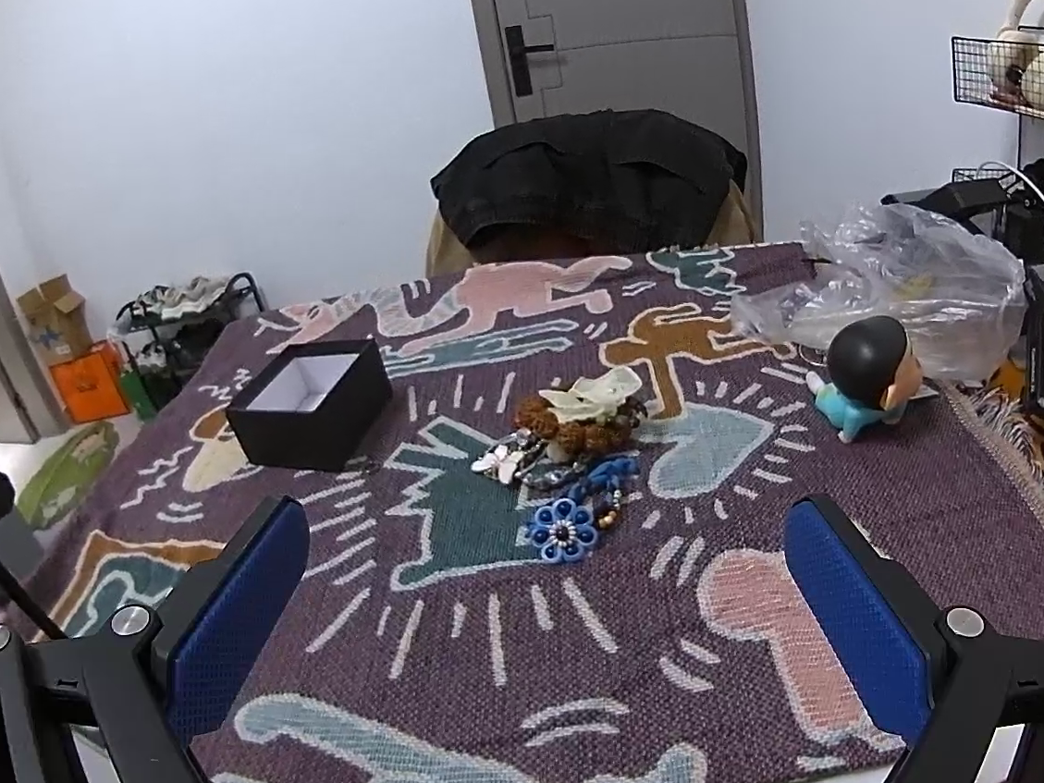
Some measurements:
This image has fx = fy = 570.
Suppose I rotate this shot 90° counterclockwise to make it portrait. Will the small figurine seen at column 871, row 365 sit lower or higher in the frame than the black jacket seen at column 635, row 177? Higher.
If both were equally far from the lens, would the black box seen at column 322, row 428 block less of the view behind it than the blue flower seen at column 563, row 529? No.
Photographed from the same distance, which would take up fewer pixels in the image, the blue flower seen at column 563, row 529 or the black box seen at column 322, row 428? The blue flower.
Would light from a torch held at the blue flower seen at column 563, row 529 have to travel right or left across the picture to reach the small figurine seen at column 871, row 365? Right.
